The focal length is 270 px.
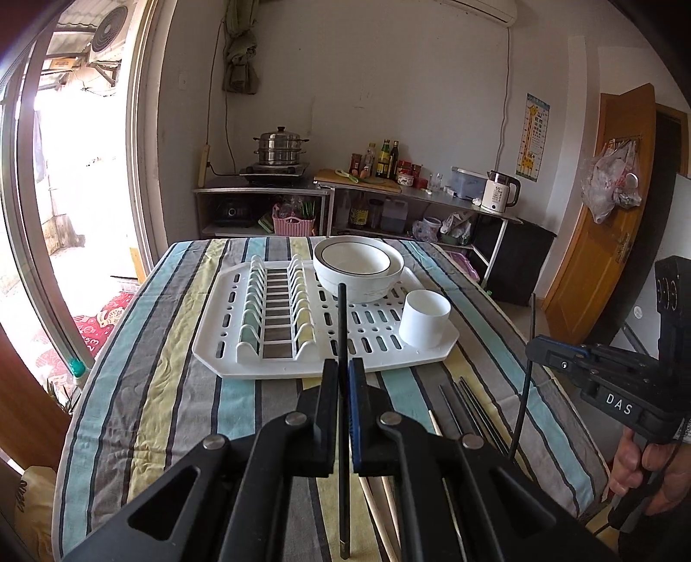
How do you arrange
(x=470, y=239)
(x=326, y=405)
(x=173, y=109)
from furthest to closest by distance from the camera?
(x=470, y=239) → (x=173, y=109) → (x=326, y=405)

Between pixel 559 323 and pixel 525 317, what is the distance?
309 millimetres

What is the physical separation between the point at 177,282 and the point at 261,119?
1.43 meters

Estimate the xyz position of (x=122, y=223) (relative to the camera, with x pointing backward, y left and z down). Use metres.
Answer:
(-0.931, 1.063, -0.358)

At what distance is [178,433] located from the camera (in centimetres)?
22.5

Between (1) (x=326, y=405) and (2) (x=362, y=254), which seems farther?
(2) (x=362, y=254)

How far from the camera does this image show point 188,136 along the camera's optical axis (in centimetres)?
96.2

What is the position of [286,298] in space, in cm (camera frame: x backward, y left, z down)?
(-44.2, 9.3, 0.3)

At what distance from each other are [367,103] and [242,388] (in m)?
1.69

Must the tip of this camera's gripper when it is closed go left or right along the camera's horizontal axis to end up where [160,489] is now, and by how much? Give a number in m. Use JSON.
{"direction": "left", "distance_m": 0.047}

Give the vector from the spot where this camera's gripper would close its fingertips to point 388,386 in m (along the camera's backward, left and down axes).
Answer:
(-0.192, -0.060, 0.079)

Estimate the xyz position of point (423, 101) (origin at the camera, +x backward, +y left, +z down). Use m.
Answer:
(-1.284, -0.522, -1.237)

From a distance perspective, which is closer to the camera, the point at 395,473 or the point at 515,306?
the point at 395,473

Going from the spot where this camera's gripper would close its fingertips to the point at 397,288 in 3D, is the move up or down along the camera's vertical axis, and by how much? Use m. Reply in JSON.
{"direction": "up", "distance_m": 0.051}

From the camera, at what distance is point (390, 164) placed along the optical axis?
1.48 m

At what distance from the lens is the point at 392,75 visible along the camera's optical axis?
1200mm

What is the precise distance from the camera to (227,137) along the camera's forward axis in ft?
4.39

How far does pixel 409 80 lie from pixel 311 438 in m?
1.86

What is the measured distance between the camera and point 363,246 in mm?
484

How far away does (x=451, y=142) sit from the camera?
55.76 inches

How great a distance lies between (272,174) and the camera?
117.5 centimetres

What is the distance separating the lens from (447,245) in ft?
5.40

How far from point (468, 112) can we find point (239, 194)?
5.070ft

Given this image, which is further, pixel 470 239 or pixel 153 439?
pixel 470 239

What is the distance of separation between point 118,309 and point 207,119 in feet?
4.17

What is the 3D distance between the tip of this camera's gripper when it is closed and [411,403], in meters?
0.21

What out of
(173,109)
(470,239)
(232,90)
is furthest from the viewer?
(470,239)
